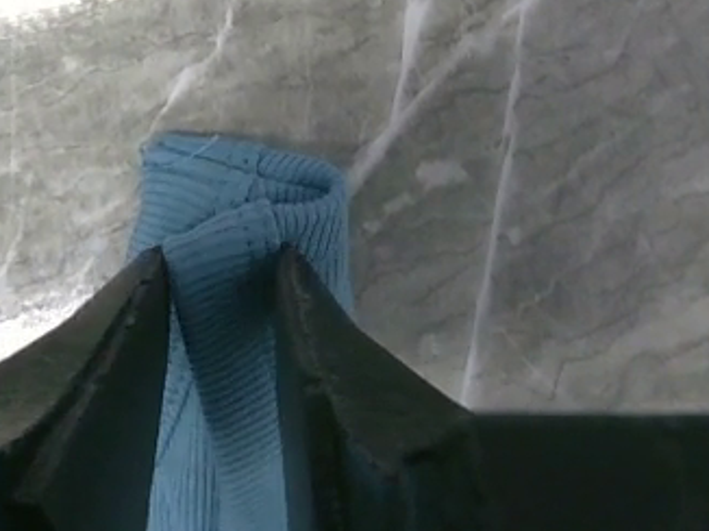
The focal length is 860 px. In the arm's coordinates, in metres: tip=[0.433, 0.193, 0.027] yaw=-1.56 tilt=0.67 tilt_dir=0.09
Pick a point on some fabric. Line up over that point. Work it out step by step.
Fabric: pixel (225, 203)
Where the gripper would land: (219, 273)
Error right in the picture ~ 0.000 m
Error up in the picture ~ 0.011 m
Picture right, in the arm's axes = (cos(yaw), sin(yaw)) = (cos(-1.56), sin(-1.56)) = (0.011, -1.000)
Picture up, in the arm's axes = (-sin(yaw), cos(yaw)) = (1.000, 0.011)
Move = error right * picture right + error up * picture up = 0.000 * (0.011, -1.000) + 0.011 * (1.000, 0.011) = (0.011, 0.000) m
Goal = tip + move = (0.433, 0.193) + (0.011, 0.000) = (0.444, 0.193) m
Length of the move = sqrt(0.011**2 + 0.000**2) = 0.011 m
Lined up before moving (within 0.02 m)? 0.011 < 0.02, so yes
